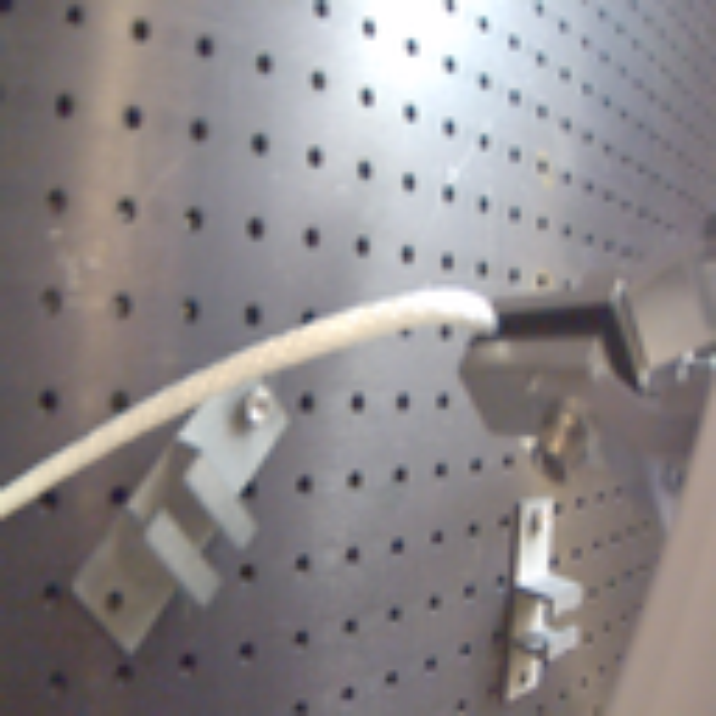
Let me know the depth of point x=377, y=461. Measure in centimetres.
Approximately 25.2 cm.
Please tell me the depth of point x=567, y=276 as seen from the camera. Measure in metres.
Approximately 0.333 m.
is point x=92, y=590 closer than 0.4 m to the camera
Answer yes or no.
Yes
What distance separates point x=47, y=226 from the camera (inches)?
Maybe 6.7 in.
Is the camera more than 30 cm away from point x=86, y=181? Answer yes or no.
No
